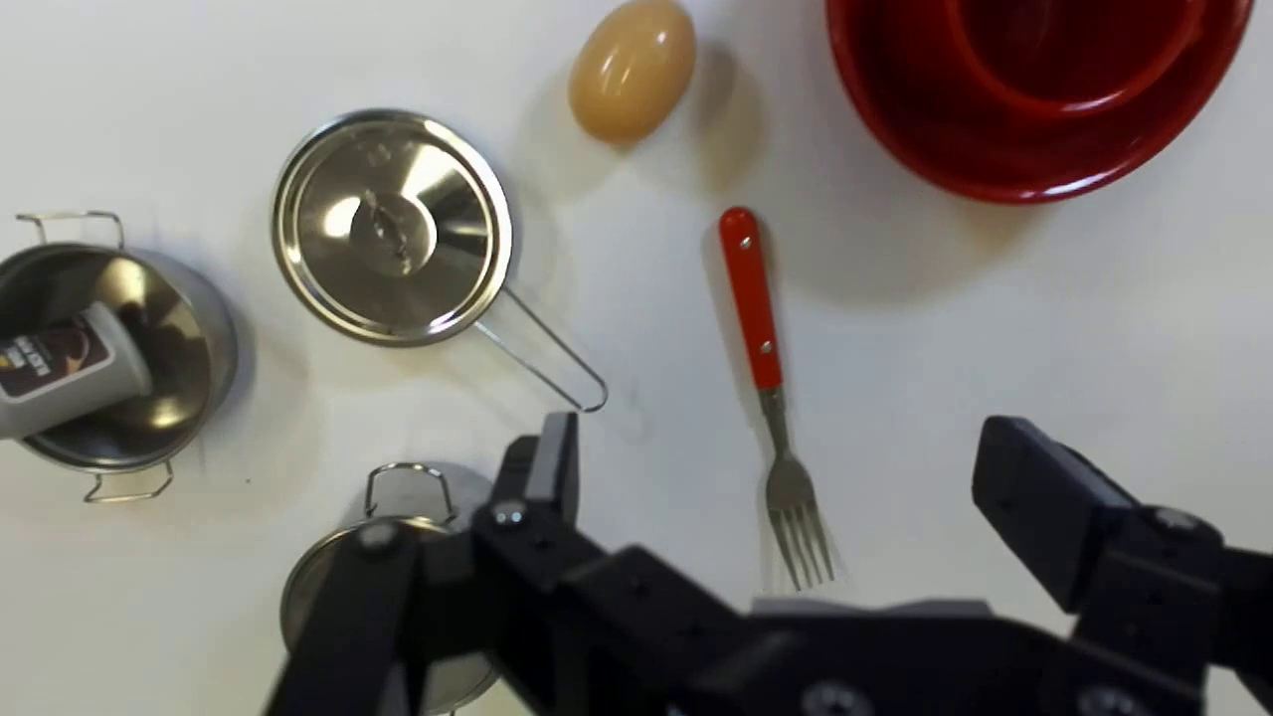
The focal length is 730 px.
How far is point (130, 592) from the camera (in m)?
0.369
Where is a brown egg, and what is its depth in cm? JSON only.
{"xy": [635, 70], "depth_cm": 27.9}
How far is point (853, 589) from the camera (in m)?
0.384
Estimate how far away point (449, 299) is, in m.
0.314
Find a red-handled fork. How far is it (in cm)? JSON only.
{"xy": [755, 309], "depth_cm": 33.4}
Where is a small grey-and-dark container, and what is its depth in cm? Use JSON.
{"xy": [76, 369], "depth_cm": 29.1}
